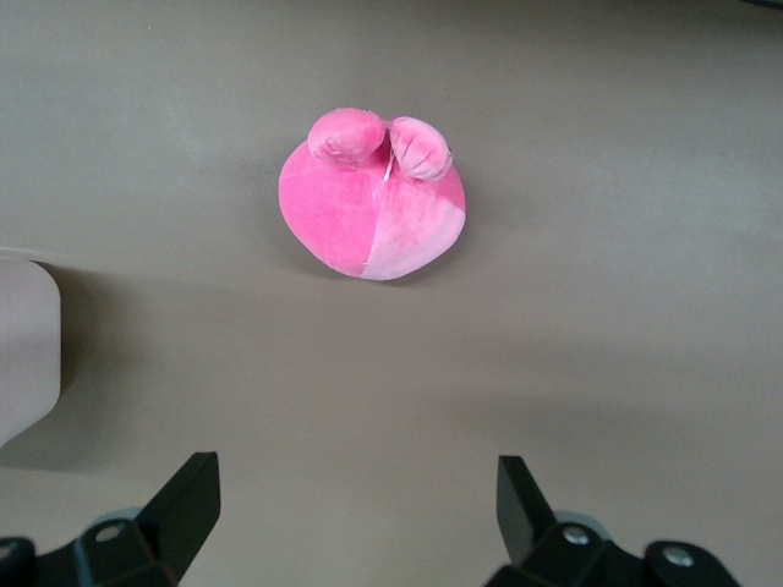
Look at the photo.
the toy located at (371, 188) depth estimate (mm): 396
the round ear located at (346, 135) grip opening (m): 0.057
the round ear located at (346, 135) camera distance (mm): 344
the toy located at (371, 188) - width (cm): 18.1
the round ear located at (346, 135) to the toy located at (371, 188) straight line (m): 0.061
